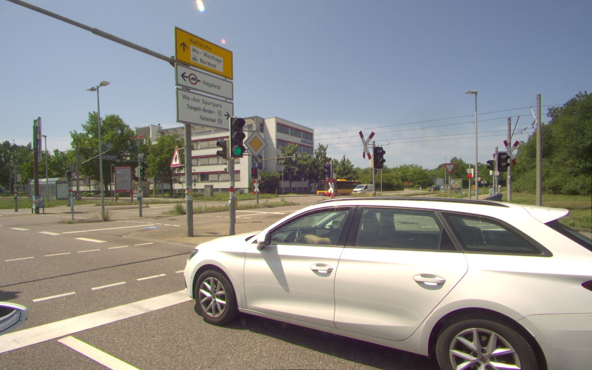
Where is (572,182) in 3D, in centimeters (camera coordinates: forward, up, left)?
(3263, 88, -2980)

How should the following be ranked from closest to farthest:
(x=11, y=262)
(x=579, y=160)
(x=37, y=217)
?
(x=11, y=262) → (x=37, y=217) → (x=579, y=160)

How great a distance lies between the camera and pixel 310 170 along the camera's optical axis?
59.7 m

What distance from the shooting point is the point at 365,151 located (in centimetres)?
1377

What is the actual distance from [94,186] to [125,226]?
68688 millimetres

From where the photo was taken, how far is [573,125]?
35449mm

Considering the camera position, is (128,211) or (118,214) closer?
(118,214)

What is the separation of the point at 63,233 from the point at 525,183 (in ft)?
152

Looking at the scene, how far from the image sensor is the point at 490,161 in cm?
1593

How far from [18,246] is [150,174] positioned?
45.8 meters

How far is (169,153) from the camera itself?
47.7 m

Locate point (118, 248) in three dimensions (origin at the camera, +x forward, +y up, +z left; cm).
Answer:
(836, -153, 491)

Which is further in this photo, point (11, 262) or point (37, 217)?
point (37, 217)

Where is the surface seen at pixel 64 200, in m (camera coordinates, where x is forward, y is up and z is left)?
(38.24, -1.22, 29.23)

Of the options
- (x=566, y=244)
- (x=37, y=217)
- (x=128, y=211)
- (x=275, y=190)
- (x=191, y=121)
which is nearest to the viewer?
(x=566, y=244)

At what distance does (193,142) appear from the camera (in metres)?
52.3

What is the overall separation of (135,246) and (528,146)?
5270cm

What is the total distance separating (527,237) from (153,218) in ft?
60.5

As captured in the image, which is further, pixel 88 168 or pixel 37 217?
pixel 88 168

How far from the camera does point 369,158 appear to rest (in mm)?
13949

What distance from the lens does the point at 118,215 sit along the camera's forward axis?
19.5 meters

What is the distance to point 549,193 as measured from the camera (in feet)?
114

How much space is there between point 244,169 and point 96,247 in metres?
48.2
